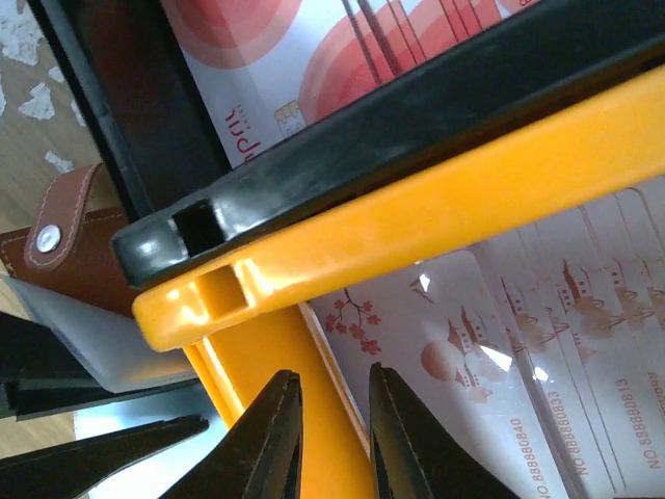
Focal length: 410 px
[request] So how far away from us is the spot at pixel (72, 311) in this picture?
[A] 0.047 m
[B] 0.078 m
[C] 0.213 m
[D] 0.129 m
[reply] [D]
[request] So how far away from us is the spot at pixel (597, 159) in this picture?
[A] 0.099 m
[B] 0.045 m
[reply] [B]
[request] So how far away from us is the spot at pixel (460, 386) in this picture?
[A] 0.124 m
[B] 0.074 m
[C] 0.026 m
[D] 0.044 m
[reply] [A]
[request] So how far away from us is the spot at pixel (348, 314) in this picture?
[A] 0.078 m
[B] 0.133 m
[C] 0.229 m
[D] 0.045 m
[reply] [B]
[request] So how far away from us is the spot at pixel (54, 64) in this picture?
[A] 0.155 m
[B] 0.072 m
[reply] [A]
[request] So how far away from us is the spot at pixel (239, 141) in this picture?
[A] 0.134 m
[B] 0.073 m
[reply] [A]
[request] Compute the norm of the vector from the spot at pixel (54, 64) to the spot at pixel (501, 284).
[A] 0.127 m
[B] 0.180 m
[C] 0.254 m
[reply] [B]
